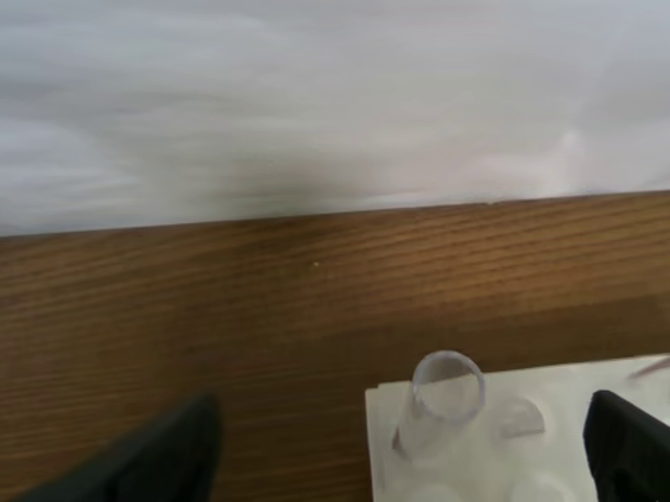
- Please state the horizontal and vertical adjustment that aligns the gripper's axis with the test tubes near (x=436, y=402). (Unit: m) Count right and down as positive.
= (0.010, 0.031)
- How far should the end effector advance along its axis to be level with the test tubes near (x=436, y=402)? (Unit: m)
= 0.037
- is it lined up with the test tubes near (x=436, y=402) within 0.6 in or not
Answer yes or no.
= no
